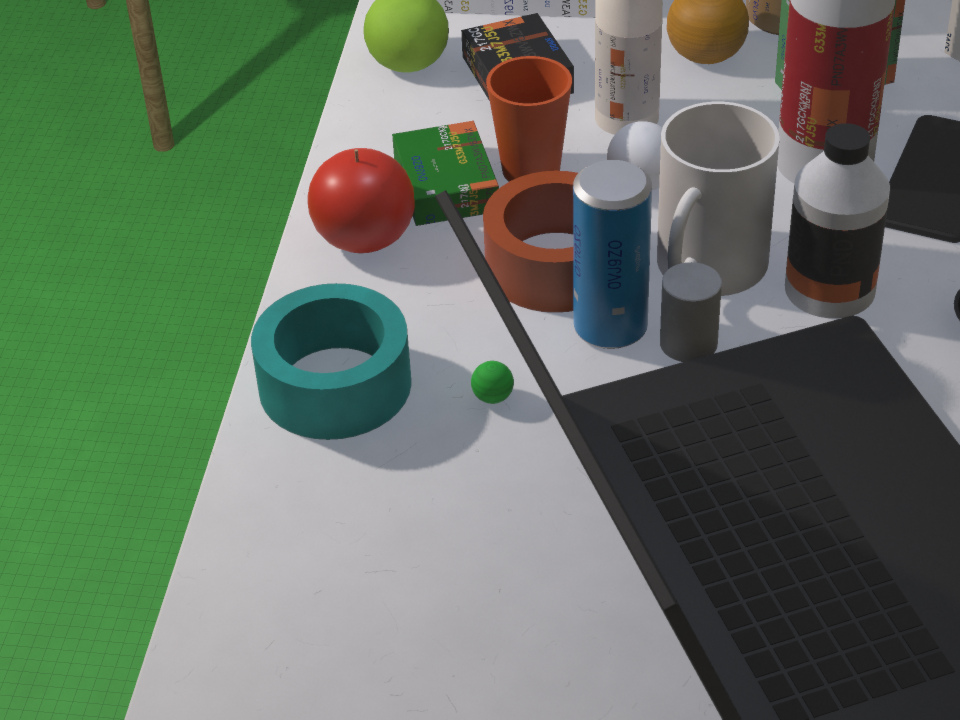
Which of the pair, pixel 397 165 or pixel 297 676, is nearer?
pixel 297 676

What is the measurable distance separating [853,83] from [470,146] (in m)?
0.297

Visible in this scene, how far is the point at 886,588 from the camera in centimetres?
118.7

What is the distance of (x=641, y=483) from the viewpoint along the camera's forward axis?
4.134 ft

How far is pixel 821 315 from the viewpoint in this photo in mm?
1387

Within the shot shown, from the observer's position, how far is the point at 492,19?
1.684 meters

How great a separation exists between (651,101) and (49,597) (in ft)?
2.901

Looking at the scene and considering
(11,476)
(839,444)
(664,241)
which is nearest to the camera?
(839,444)

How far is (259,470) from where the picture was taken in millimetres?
1298

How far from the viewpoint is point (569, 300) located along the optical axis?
1395 mm

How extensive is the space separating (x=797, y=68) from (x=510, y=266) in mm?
265

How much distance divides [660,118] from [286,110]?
1.151m

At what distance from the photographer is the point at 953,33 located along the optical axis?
1602mm

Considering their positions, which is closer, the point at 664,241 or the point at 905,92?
the point at 664,241

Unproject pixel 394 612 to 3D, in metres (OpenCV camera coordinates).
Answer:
(-0.053, 0.157, 1.204)

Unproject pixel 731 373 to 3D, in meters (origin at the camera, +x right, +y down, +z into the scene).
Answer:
(0.174, 0.009, 1.332)

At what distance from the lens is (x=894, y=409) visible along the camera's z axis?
1301mm
